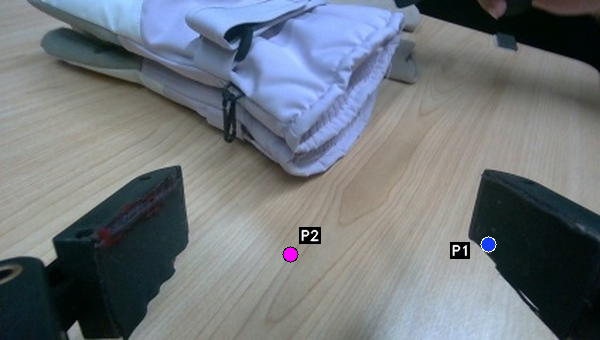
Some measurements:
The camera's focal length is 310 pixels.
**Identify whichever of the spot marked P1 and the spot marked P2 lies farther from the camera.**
The spot marked P2 is the more distant one.

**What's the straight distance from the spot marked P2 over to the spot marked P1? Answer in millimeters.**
Around 83 mm.

